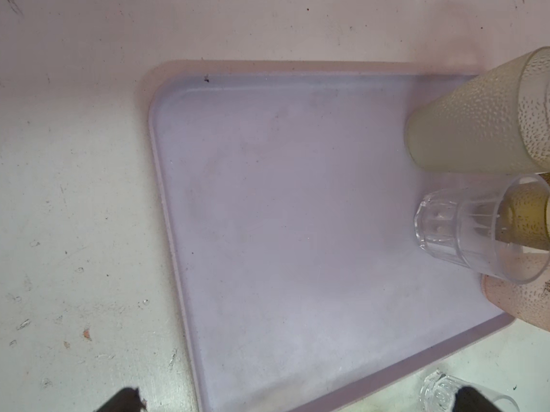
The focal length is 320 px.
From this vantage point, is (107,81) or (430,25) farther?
(430,25)

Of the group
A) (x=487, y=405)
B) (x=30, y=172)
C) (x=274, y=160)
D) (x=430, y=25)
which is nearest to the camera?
(x=487, y=405)

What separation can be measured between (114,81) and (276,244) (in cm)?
15.6

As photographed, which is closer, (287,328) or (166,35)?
(166,35)

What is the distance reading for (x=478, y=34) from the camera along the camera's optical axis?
1.154ft

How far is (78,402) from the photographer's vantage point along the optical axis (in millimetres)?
216

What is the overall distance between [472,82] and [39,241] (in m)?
0.324

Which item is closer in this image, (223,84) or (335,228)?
(223,84)

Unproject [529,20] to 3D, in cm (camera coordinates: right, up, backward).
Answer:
(30.9, 20.9, -38.4)

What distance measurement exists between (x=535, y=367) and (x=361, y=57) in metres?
0.433

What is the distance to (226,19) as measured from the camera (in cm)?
25.2

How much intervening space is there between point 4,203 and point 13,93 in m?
0.061

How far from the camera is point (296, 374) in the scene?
0.271m

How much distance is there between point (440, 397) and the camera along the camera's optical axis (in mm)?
325

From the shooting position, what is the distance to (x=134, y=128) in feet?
0.750

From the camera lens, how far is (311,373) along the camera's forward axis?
27.5 cm

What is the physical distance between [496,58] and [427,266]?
0.785 feet

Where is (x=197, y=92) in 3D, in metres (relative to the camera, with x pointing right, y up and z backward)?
(-0.055, 0.076, -0.242)

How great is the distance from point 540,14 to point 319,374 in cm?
47.7

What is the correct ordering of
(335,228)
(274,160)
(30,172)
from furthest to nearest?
(335,228) > (274,160) > (30,172)

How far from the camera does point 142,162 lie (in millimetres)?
230

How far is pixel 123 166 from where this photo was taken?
0.226 meters

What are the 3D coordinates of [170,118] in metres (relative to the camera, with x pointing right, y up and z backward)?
(-0.072, 0.056, -0.235)
